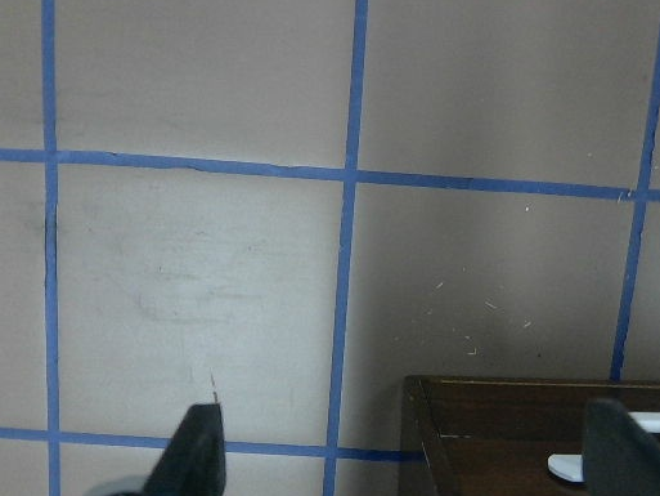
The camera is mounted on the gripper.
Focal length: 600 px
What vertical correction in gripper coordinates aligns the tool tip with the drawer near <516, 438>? Go 13.2 cm down.
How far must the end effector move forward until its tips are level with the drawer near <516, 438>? That'd be 23.2 cm.
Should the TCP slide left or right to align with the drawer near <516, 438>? That's right.
